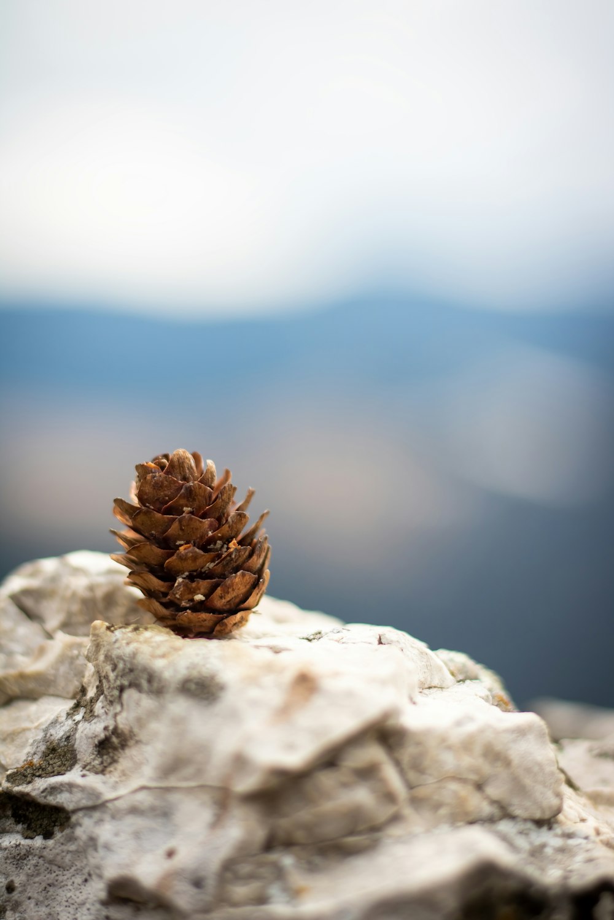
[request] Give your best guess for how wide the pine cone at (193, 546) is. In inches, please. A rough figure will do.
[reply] 1 inch
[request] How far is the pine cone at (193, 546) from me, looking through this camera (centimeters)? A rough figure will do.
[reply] 14 centimeters
